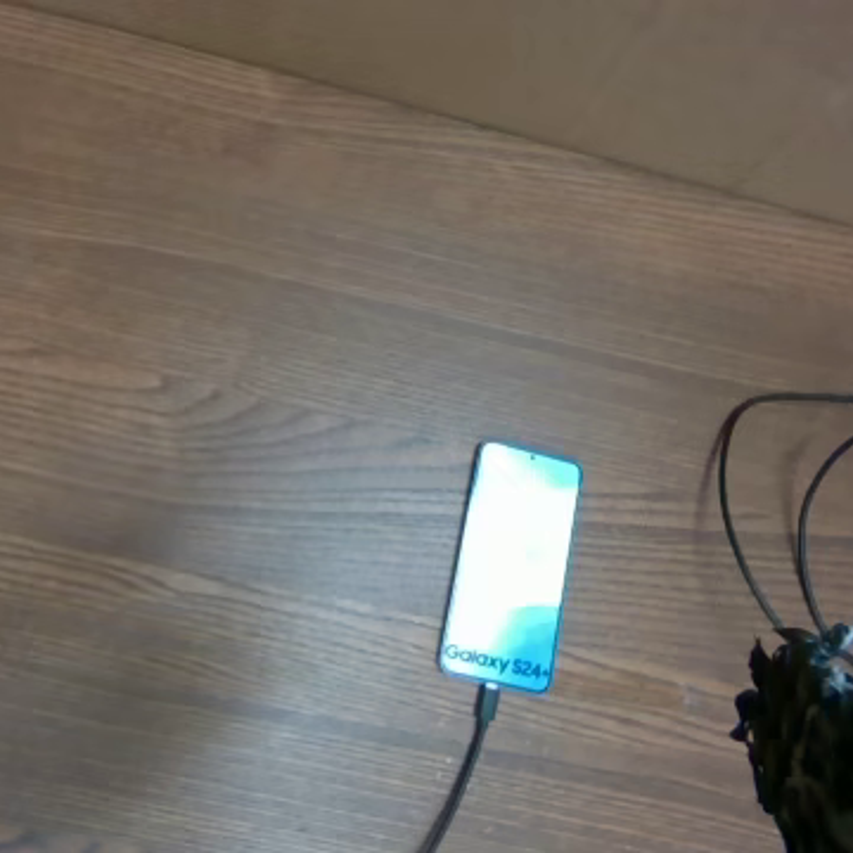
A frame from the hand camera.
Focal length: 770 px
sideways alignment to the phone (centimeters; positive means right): +11
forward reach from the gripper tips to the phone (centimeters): 33
